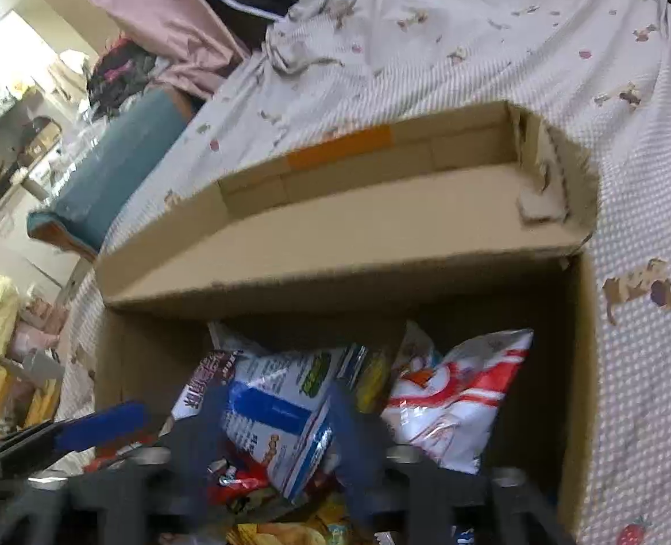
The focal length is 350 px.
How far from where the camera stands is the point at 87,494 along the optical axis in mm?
51

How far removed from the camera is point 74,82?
6.526 feet

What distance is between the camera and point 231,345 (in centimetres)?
21.7

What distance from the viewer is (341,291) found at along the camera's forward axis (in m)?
0.16

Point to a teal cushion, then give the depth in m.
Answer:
(107,188), 0.471 m

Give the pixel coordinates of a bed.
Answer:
(549, 50)

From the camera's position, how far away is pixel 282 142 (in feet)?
1.61

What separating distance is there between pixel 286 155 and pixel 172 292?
0.604 feet

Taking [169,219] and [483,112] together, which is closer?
[483,112]

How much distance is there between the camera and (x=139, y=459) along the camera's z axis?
0.07m

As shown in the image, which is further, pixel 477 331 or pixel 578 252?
pixel 477 331

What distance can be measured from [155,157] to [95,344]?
37.8 cm

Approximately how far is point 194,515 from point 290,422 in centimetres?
14.6

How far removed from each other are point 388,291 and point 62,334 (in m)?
2.30

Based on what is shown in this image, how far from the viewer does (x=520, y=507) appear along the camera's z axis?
0.06 metres

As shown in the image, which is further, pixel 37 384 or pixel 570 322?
pixel 37 384

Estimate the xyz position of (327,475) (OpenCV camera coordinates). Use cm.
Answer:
(-0.1, 12.7, 19.7)

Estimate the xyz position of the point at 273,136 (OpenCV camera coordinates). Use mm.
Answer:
(-90, -211, 513)

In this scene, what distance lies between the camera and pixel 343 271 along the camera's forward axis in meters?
0.13
